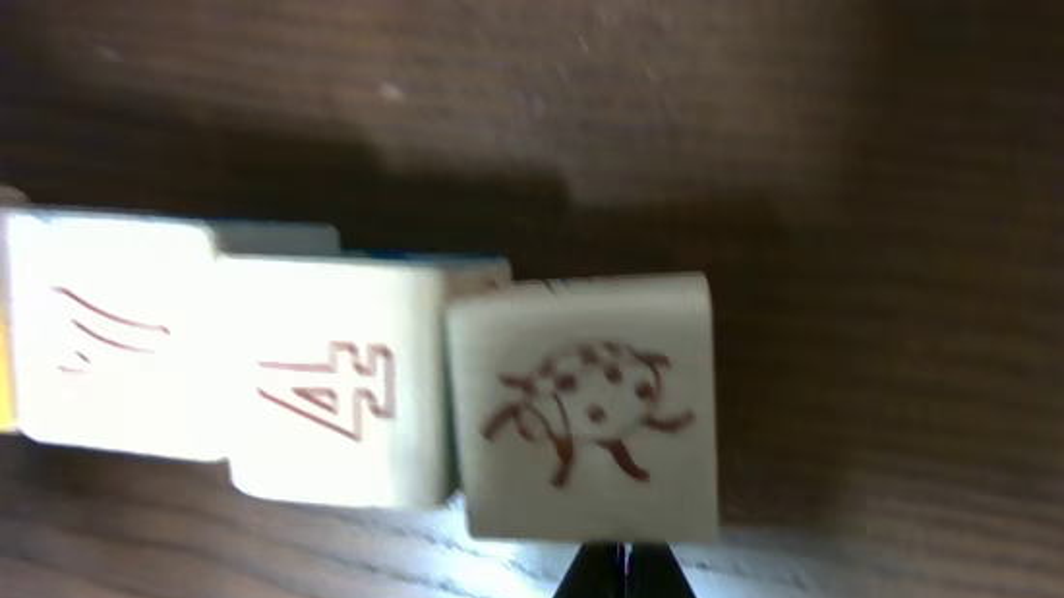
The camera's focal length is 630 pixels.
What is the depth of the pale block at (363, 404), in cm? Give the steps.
Actual size ≈ 3.0 cm
Edge pixels: (362, 505), (365, 259)
Apparent size = √((365 − 362)² + (505 − 259)²) = 246 px
Depth = focal length × actual size ÷ apparent size = 630 × 3.0 ÷ 246 = 7.7 cm
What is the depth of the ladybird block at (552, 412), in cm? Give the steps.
Actual size ≈ 2.9 cm
Edge pixels: (454, 417), (713, 406)
Apparent size = √((713 − 454)² + (417 − 406)²) = 259 px
Depth = focal length × actual size ÷ apparent size = 630 × 2.9 ÷ 259 = 7.1 cm
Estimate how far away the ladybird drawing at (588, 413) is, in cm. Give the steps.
Actual size ≈ 2.0 cm
Edge pixels: (485, 420), (663, 408)
Apparent size = √((663 − 485)² + (420 − 408)²) = 178 px
Depth = focal length × actual size ÷ apparent size = 630 × 2.0 ÷ 178 = 7.1 cm
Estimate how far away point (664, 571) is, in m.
0.07
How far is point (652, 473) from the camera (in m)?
0.07
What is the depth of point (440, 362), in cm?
7.3
